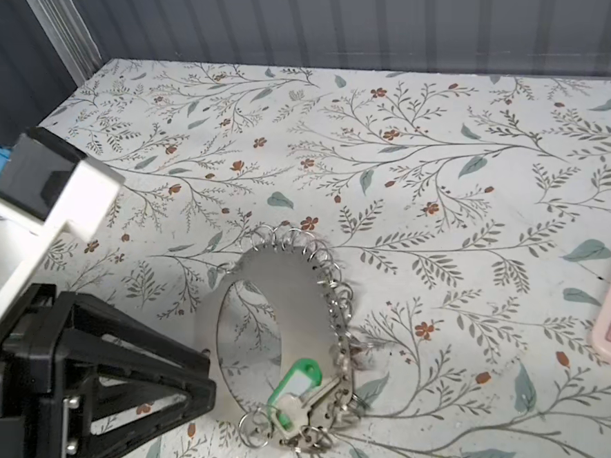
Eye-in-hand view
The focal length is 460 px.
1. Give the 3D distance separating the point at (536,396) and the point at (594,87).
12.2 in
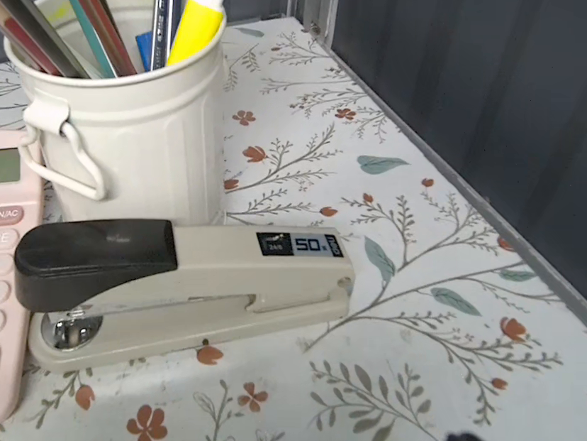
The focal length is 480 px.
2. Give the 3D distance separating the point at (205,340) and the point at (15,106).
9.5 in
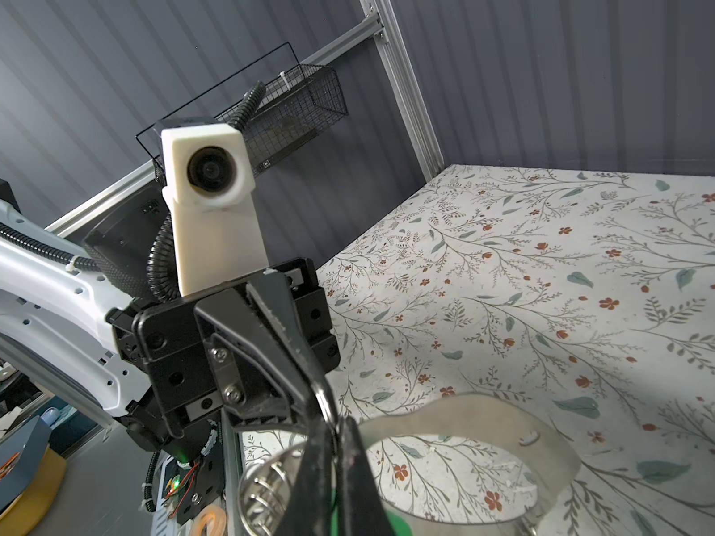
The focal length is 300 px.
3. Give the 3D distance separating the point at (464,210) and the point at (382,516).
24.7 in
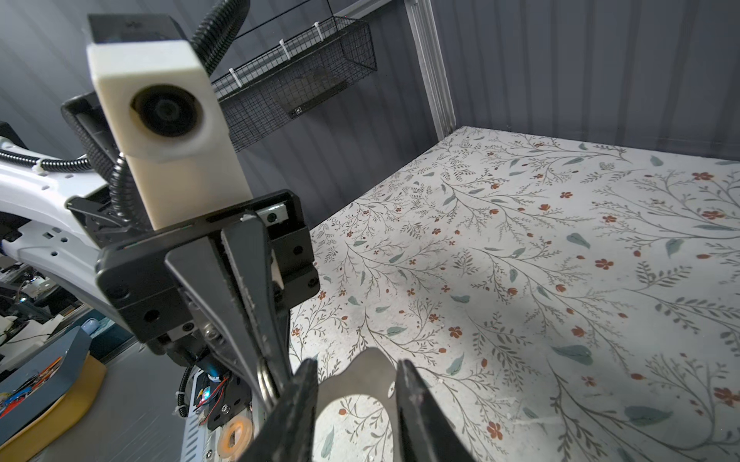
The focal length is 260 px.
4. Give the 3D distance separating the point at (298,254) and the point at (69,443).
28.4 in
